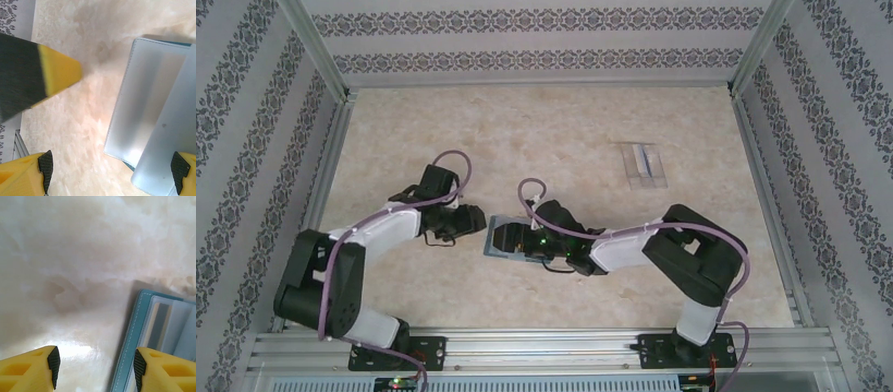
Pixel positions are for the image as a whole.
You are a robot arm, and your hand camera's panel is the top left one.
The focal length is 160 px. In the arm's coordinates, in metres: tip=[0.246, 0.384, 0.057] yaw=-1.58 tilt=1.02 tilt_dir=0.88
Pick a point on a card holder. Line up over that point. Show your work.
Card holder: at (143, 102)
Going straight down, the gripper lands at: (142, 154)
Offset right in the image ≈ -0.005 m
Offset up in the image ≈ 0.037 m
Image right, in the arm's axes = (cos(yaw), sin(yaw)) = (cos(-1.58), sin(-1.58)) = (-0.009, -1.000)
Image up, in the arm's axes = (-sin(yaw), cos(yaw)) = (1.000, -0.009)
Move = offset right × image right + offset up × image up = -0.005 × (-0.009, -1.000) + 0.037 × (1.000, -0.009) = (0.037, 0.005) m
Target = tip + move = (0.246, 0.384) + (0.037, 0.005) = (0.283, 0.389) m
Distance to move = √(0.037² + 0.005²) = 0.037 m
Lined up before moving (within 0.02 m)? 0.037 ≥ 0.02, so no
